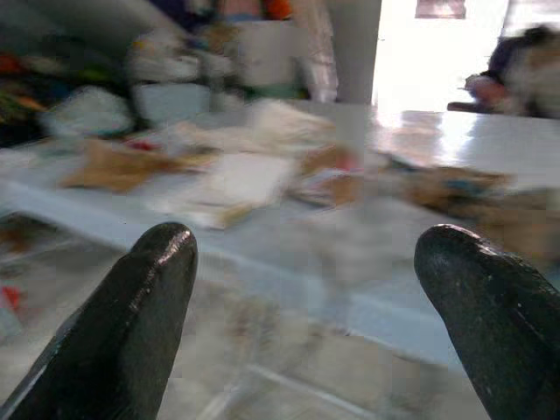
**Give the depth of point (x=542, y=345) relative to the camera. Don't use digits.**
Sixty millimetres

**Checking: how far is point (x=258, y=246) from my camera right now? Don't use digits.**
Three hundred thirty-one millimetres

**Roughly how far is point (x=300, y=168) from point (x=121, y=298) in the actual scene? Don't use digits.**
Four hundred thirty-two millimetres

